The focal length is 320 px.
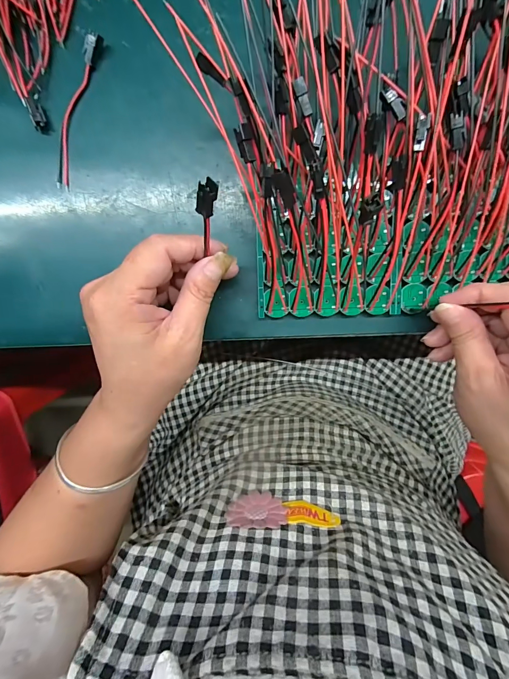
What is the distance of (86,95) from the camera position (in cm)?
22.9

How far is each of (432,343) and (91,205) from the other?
0.270 metres

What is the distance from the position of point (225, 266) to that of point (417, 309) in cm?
14.6

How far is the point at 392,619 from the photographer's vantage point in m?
0.144

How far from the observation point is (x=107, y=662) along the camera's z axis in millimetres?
137

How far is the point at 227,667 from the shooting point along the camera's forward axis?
0.422 feet

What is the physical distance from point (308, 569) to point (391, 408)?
239mm

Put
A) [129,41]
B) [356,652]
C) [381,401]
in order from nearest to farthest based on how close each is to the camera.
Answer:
[356,652], [129,41], [381,401]

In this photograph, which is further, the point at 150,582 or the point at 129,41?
the point at 129,41

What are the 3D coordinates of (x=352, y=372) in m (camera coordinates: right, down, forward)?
(0.114, 0.039, 0.375)

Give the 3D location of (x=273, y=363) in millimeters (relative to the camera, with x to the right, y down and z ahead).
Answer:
(23, 29, 389)

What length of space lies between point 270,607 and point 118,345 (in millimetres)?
148

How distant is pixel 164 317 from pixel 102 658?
0.160m

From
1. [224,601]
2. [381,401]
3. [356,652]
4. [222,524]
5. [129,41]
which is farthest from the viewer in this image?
[381,401]

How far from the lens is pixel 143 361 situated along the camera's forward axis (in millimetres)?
182

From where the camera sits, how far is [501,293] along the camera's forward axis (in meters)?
0.188

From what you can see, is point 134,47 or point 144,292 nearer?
point 144,292

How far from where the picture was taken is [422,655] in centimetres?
13.3

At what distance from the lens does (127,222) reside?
0.239 m

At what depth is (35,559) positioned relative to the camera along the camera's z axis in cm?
24.0

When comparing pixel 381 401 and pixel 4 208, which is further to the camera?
pixel 381 401

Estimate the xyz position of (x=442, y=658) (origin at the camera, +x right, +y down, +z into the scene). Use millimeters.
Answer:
(80, 136, 137)

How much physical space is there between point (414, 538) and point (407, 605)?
1.90 inches
